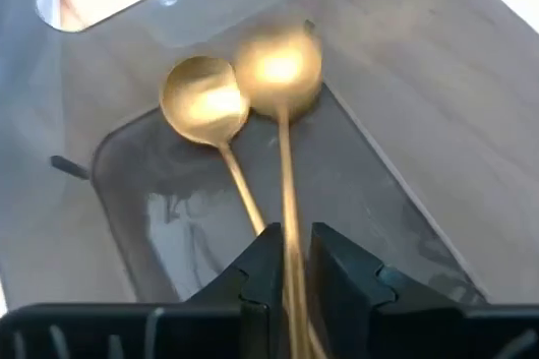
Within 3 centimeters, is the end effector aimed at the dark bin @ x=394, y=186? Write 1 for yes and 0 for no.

0

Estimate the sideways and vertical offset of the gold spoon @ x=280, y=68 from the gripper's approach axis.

left: 0.6 centimeters and up: 4.9 centimeters

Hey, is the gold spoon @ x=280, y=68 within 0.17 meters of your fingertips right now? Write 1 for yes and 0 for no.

1

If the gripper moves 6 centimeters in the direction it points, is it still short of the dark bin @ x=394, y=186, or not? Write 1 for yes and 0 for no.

0

